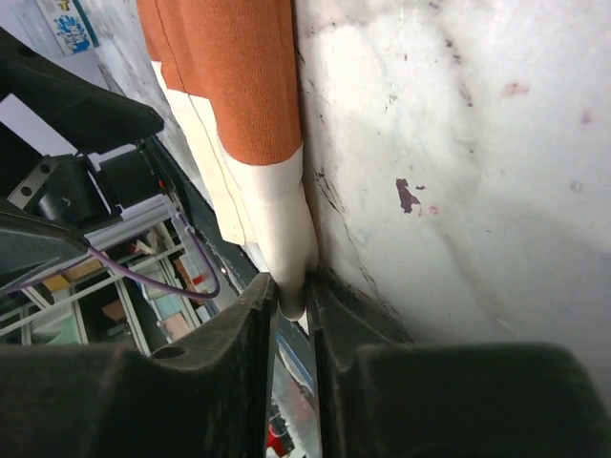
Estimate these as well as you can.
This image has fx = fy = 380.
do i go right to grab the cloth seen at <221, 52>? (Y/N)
N
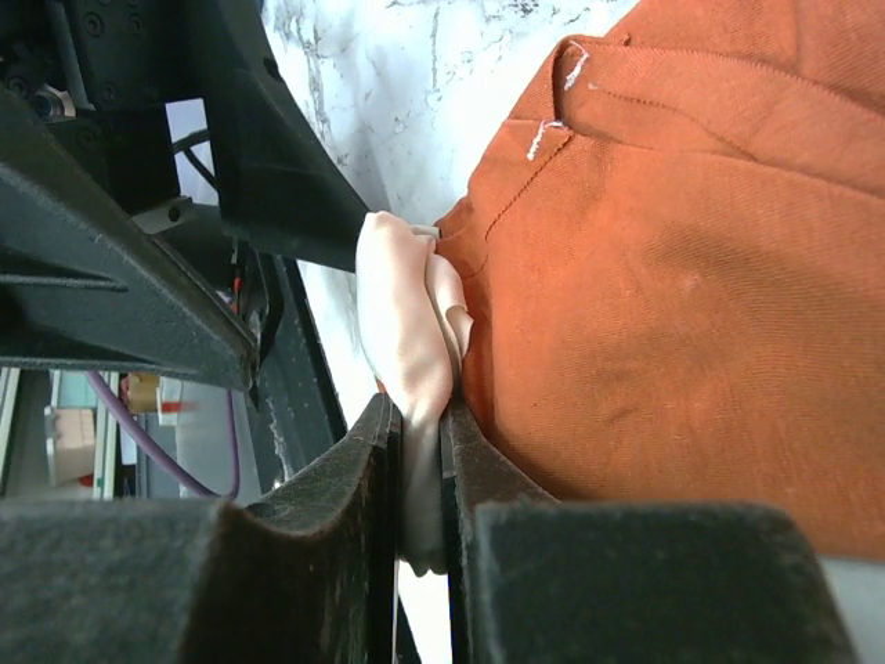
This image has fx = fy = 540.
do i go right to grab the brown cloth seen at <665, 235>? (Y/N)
Y
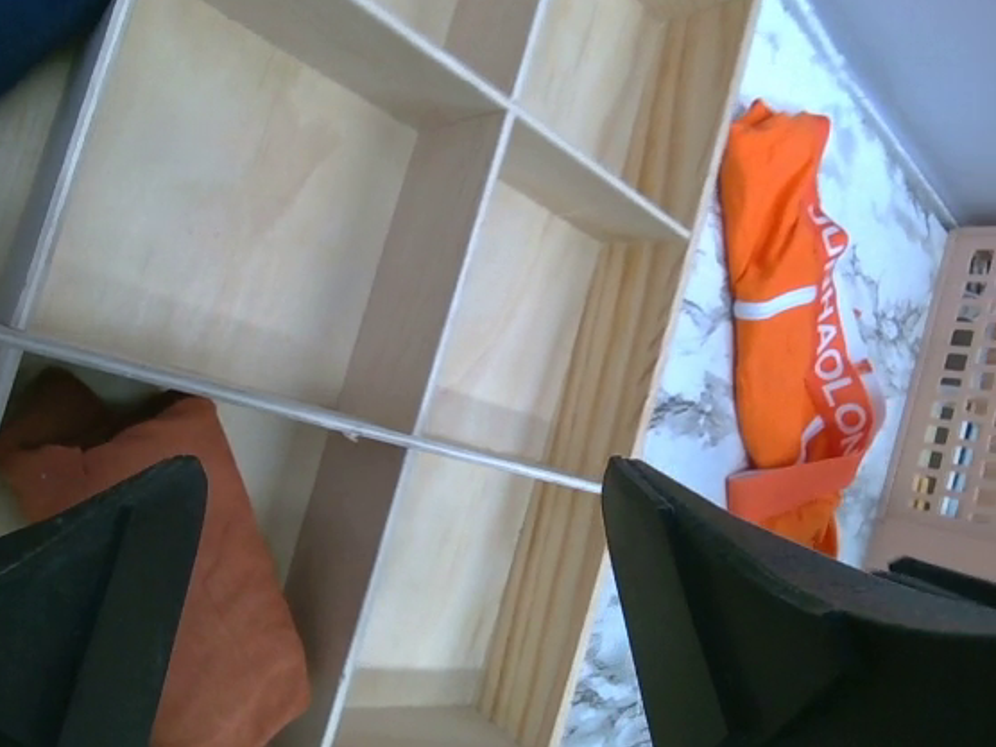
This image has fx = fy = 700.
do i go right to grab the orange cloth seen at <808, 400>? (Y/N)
Y
